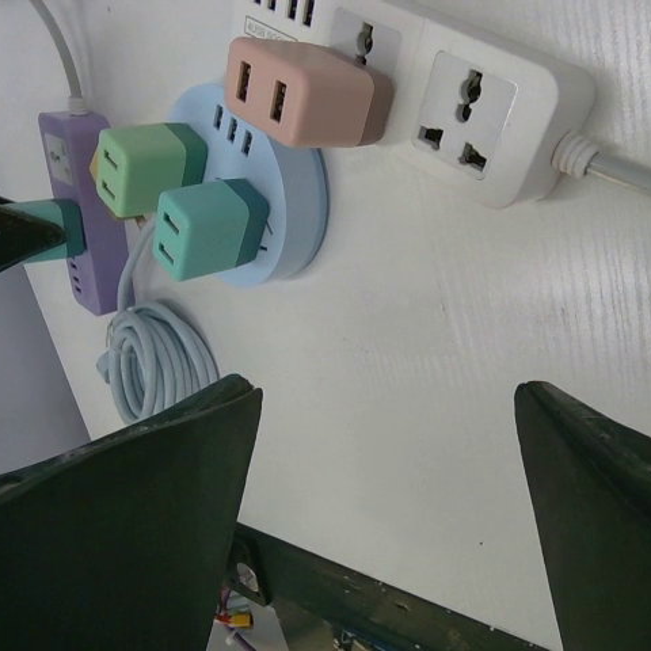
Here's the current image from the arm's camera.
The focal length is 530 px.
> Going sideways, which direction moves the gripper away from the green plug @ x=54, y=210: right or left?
Right.
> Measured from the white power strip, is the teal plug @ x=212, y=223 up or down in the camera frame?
Down.
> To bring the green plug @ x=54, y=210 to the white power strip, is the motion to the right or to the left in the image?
Right.
